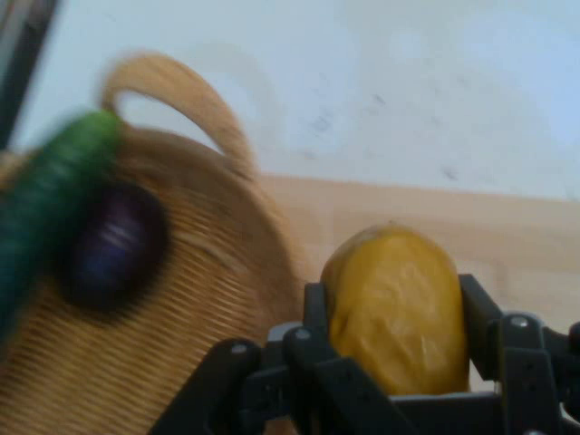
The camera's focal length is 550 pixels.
width of the dark purple round vegetable (metres)? Number only.

0.049

What would a ruler say the dark purple round vegetable is, lengthwise (metres)? Number only.

0.078

How far are the yellow fruit seen at [393, 294] and the dark purple round vegetable seen at [115, 253] from each other (metres)? Number only.

0.204

